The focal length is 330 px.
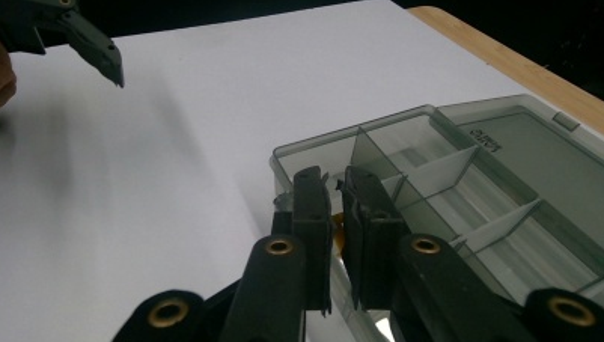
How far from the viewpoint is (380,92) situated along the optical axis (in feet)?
1.066

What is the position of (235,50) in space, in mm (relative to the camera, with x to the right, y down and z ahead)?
(-73, -133, 363)

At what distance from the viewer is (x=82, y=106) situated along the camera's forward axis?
0.938ft

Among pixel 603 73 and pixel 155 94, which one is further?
pixel 603 73

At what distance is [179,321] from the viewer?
53 millimetres

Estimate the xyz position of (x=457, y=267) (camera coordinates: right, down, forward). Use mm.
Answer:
(29, 18, 60)

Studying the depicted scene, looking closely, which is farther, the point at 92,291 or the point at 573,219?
the point at 573,219

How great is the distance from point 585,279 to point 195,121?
287 millimetres

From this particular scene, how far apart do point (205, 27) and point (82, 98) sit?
6.58 inches

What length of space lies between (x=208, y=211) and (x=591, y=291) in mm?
215

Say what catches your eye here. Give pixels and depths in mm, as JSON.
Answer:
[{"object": "open organiser box", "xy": [469, 180], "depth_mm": 232}]

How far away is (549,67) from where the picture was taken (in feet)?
4.455

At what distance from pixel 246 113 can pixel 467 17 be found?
1.345 meters

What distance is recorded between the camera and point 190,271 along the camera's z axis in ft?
0.630

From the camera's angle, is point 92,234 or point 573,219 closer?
point 92,234

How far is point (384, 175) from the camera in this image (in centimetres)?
21.0

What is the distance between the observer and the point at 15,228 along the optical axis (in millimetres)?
205

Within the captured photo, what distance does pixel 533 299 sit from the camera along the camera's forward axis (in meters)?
0.054
